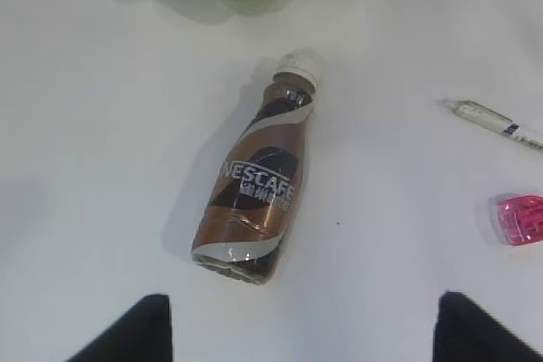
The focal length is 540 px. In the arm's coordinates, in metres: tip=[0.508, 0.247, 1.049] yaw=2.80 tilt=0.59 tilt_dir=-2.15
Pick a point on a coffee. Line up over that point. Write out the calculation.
Coffee: at (256, 179)
Spot straight below the gripper: (239, 307)
Error right in the picture ≈ 0.005 m
Error up in the picture ≈ 0.082 m
Picture right, in the arm's axes = (cos(yaw), sin(yaw)) = (cos(2.80), sin(2.80)) = (-0.942, 0.335)
Picture up, in the arm's axes = (-sin(yaw), cos(yaw)) = (-0.335, -0.942)
Move = error right × picture right + error up × picture up = 0.005 × (-0.942, 0.335) + 0.082 × (-0.335, -0.942) = (-0.032, -0.076) m
Goal = tip + move = (0.508, 0.247) + (-0.032, -0.076) = (0.476, 0.171) m
Length of the move = √((-0.032)² + (-0.076)²) = 0.082 m
Lined up already (within 0.02 m)? 0.082 ≥ 0.02, so no
